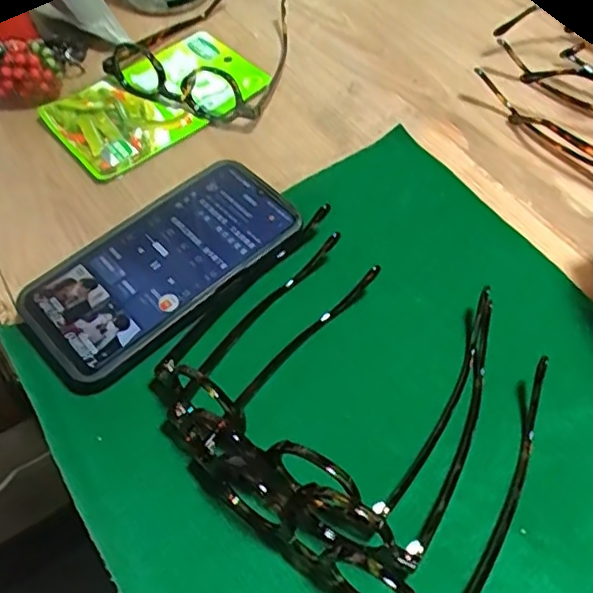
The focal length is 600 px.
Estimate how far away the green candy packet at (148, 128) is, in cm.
47.6
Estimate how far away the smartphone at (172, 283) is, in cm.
36.9
